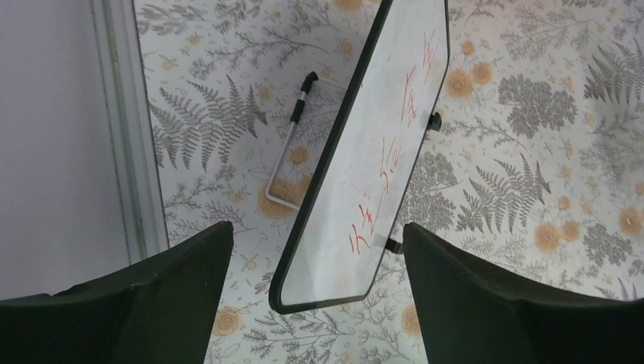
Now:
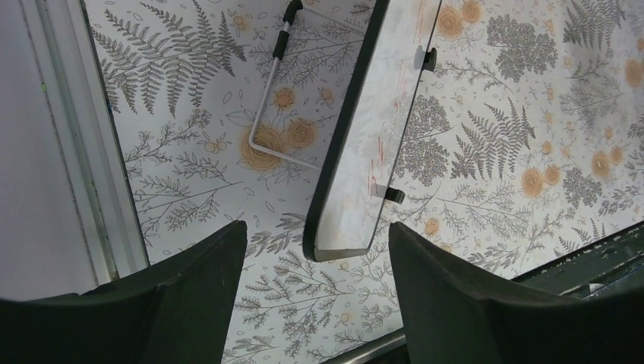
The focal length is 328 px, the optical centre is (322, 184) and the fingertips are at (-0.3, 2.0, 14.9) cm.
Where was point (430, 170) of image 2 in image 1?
[434, 222]
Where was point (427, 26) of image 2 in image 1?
[433, 89]
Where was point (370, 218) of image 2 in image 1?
[369, 265]
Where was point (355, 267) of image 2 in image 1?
[356, 310]
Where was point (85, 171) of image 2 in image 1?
[136, 213]
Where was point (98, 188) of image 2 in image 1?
[144, 227]
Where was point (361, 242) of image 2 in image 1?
[358, 289]
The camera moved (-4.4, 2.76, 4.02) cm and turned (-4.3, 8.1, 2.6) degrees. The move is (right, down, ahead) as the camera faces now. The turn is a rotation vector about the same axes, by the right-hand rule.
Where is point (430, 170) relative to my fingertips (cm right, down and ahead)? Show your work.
In image 1: (434, 222)
Lens distortion: small
Corrected for the turn = (434, 222) rotated by (4.3, -8.1, -2.6) degrees = (385, 192)
Disparity in x = 385 - 430 = -45 px
Pixels from centre = 385 - 322 = 63 px
Depth = (focal length × move right - pixels from centre × move ahead) / disparity = (328 × (-4.4) - 63 × 4.02) / (-45) = (-1443.2 - 253.26) / (-45) = -1696.46 / (-45) = 37.7 cm
Right of the camera = (x - centre x) × depth / focal length = (430 - 322) × 37.7 / 328 = 12.4 cm
Down from the camera = (y - centre y) × depth / focal length = (170 - 184) × 37.7 / 328 = -1.6 cm
From the fingertips = (right, down, depth) - fingertips = (12.4, -1.6, 37.7) - (-0.3, 2.0, 14.9) = (12.7, -3.6, 22.8) cm
Would the fingertips close on that exact spot? no
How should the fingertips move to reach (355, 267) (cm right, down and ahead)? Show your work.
In image 1: (356, 310)
Lens distortion: small
Corrected for the turn = (356, 310) rotated by (4.3, -8.1, -2.6) degrees = (314, 281)
Disparity in x = 314 - 355 = -41 px
Pixels from centre = 314 - 322 = -8 px
Depth = (focal length × move right - pixels from centre × move ahead) / disparity = (328 × (-4.4) - (-8) × 4.02) / (-41) = (-1443.2 - (-32.16)) / (-41) = -1411.04 / (-41) = 34.4 cm
Right of the camera = (x - centre x) × depth / focal length = (355 - 322) × 34.4 / 328 = 3.5 cm
Down from the camera = (y - centre y) × depth / focal length = (267 - 184) × 34.4 / 328 = 8.7 cm
From the fingertips = (right, down, depth) - fingertips = (3.5, 8.7, 34.4) - (-0.3, 2.0, 14.9) = (3.8, 6.7, 19.5) cm
Would the fingertips close on that exact spot? no
